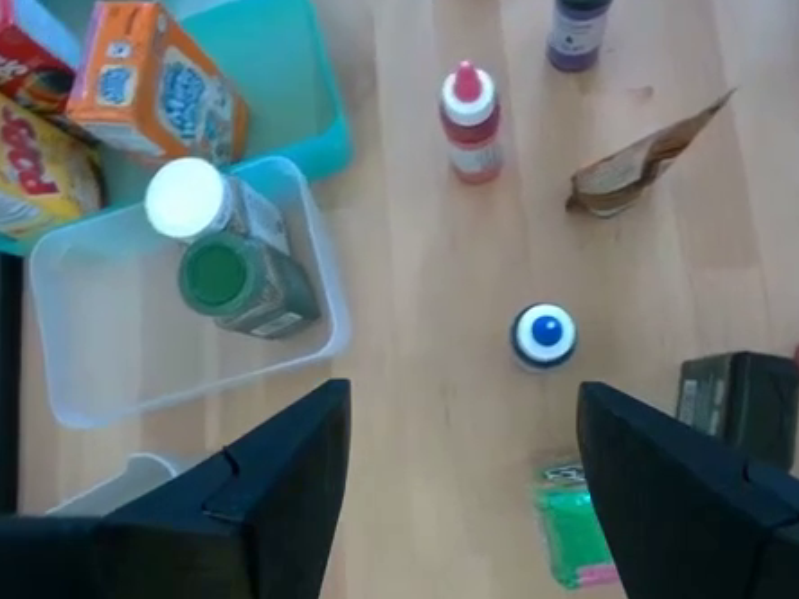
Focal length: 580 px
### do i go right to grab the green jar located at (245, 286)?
no

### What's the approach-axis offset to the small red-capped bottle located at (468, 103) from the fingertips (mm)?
229mm

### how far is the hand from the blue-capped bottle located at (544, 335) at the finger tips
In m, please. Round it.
0.18m

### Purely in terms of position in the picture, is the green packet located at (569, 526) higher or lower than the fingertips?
lower

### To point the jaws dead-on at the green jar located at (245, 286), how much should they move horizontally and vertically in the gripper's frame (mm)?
left by 95mm, down by 38mm

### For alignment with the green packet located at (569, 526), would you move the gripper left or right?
right

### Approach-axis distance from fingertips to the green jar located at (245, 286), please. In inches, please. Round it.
7in

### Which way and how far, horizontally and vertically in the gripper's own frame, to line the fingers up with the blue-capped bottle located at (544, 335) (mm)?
right by 55mm, down by 54mm

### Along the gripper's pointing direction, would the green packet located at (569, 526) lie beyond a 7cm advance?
yes

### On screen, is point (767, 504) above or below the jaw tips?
below

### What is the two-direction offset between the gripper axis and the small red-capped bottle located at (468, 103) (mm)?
right by 21mm, up by 50mm

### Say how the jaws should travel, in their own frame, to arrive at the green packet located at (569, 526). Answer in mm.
right by 57mm, down by 116mm, forward by 102mm

